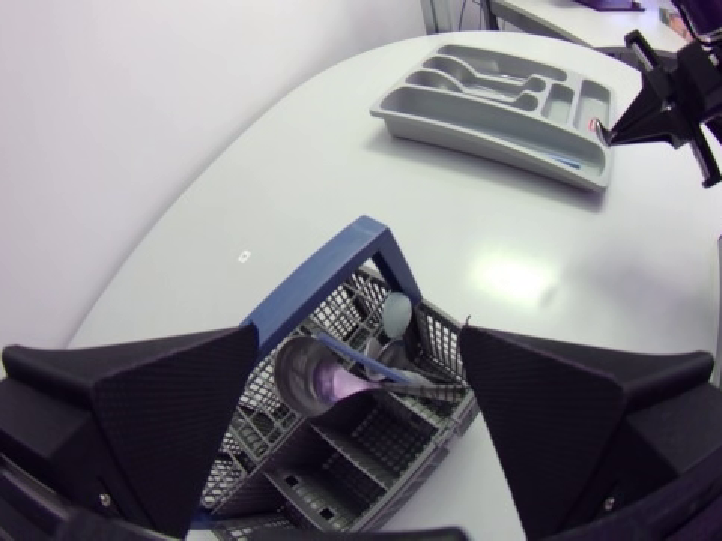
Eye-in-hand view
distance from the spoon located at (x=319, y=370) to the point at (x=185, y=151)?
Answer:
0.611 m
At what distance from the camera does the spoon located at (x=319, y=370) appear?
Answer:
0.165 m
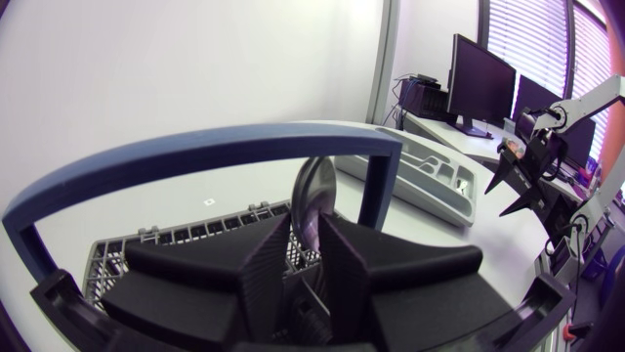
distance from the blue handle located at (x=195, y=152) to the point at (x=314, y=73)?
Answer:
0.896 m
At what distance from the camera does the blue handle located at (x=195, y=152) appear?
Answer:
0.060 m
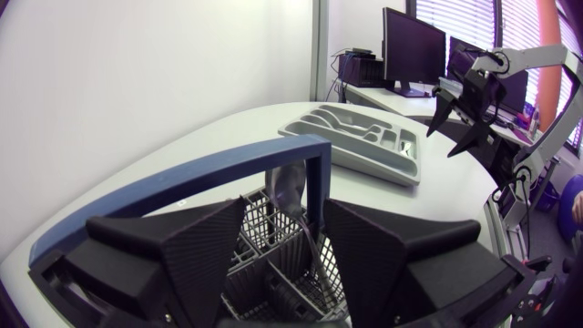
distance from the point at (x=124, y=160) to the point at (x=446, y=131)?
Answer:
1.762 m
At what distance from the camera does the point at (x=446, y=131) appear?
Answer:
1.129 m
